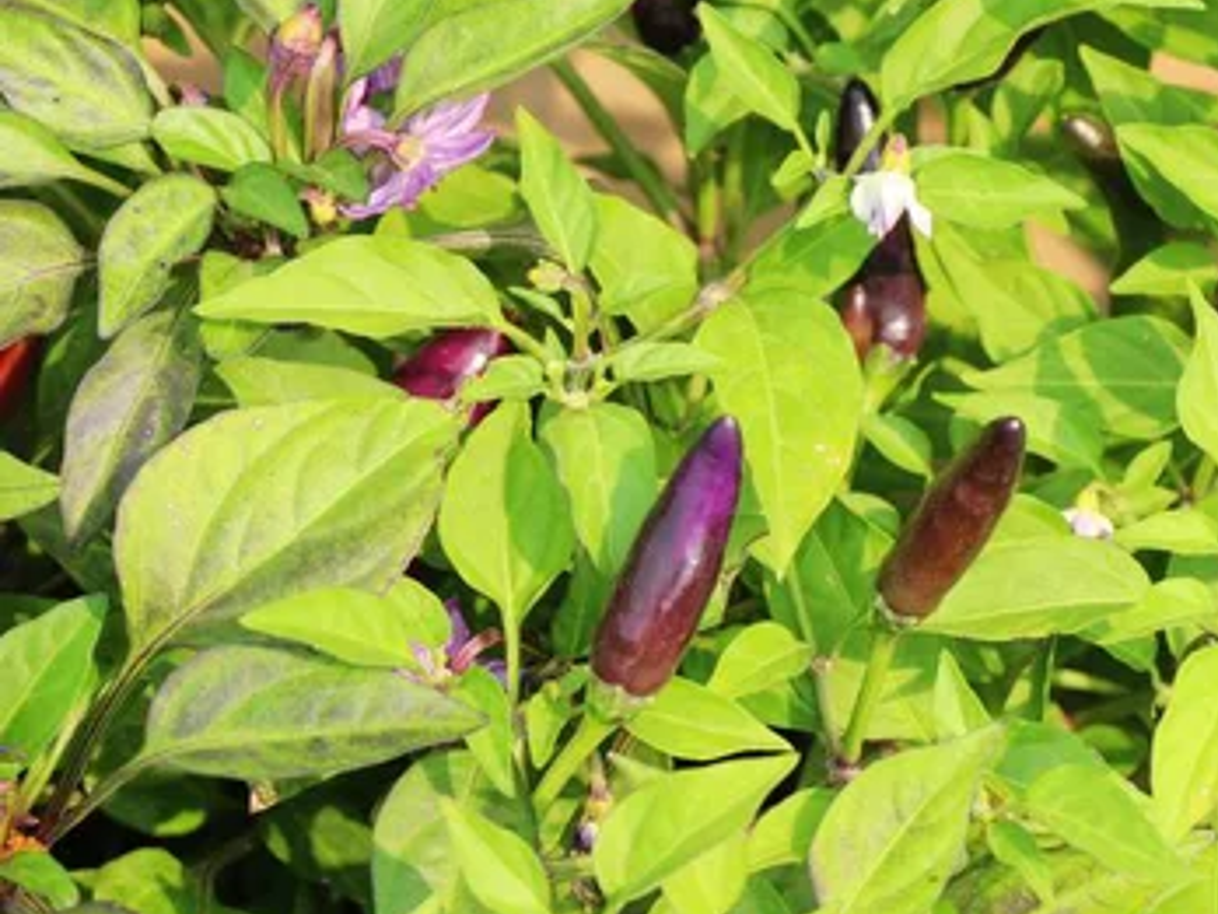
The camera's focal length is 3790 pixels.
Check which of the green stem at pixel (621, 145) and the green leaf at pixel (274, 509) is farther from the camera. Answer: The farther one is the green stem.
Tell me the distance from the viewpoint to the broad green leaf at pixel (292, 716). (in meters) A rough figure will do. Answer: Estimated at 0.50 m.
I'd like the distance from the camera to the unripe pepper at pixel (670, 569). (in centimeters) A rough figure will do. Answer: I'd say 48 cm.
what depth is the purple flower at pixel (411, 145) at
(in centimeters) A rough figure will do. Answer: Looks like 55 cm.
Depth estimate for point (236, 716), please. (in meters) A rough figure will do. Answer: 0.50 m or so.
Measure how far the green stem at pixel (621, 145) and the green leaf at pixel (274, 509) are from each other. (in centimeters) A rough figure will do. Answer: About 17 cm apart.
